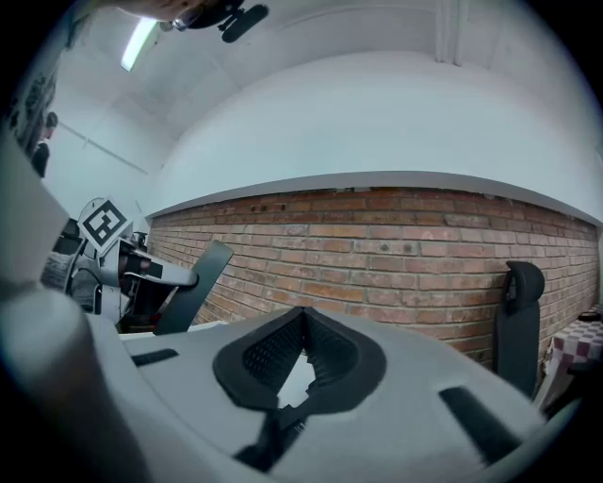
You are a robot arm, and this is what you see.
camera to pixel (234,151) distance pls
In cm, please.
76.0 cm.

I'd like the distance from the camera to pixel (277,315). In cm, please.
About 9.3 cm from the camera.

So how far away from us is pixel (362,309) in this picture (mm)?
Approximately 443 mm.

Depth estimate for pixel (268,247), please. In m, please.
Maybe 0.647 m.

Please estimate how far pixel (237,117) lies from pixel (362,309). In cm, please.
About 157.8 cm, straight-line.

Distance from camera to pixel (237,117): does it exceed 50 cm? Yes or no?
yes

